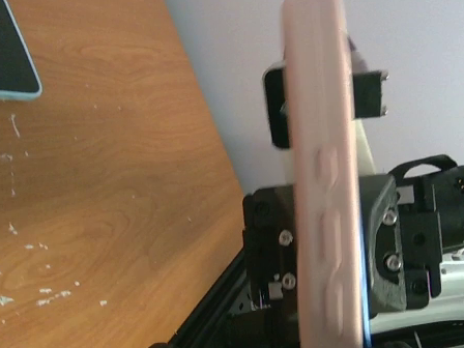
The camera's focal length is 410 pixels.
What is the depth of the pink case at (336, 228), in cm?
7.4
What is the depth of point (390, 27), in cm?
66.6
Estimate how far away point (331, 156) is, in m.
0.075
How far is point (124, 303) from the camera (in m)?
0.385
